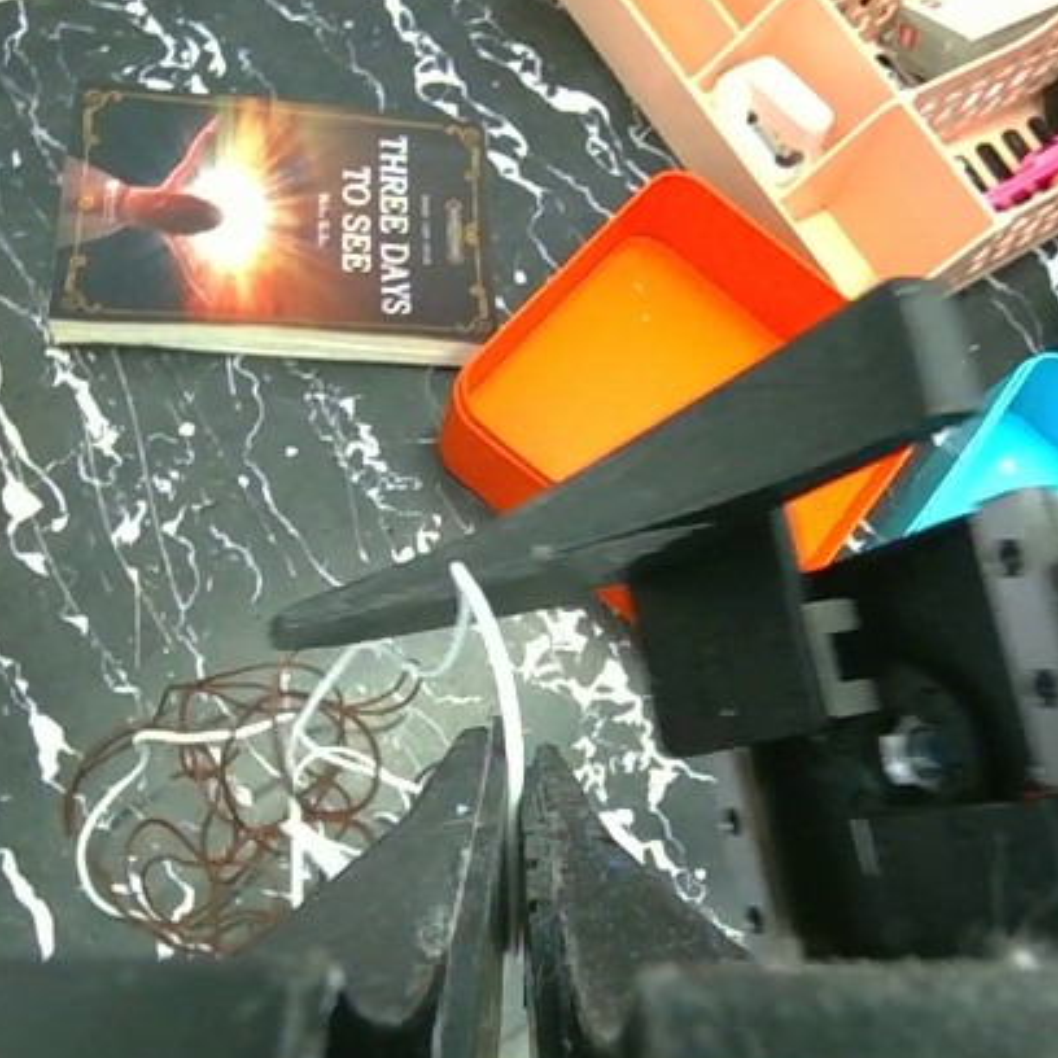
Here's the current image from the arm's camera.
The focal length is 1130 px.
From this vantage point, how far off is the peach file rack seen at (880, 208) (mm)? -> Roughly 603 mm
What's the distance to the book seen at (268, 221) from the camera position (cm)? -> Roughly 55.1 cm
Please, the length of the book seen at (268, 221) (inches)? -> Roughly 8.0 in
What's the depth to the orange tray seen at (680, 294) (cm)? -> Roughly 59.9 cm
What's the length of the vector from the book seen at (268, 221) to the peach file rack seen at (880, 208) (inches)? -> Roughly 12.7 in
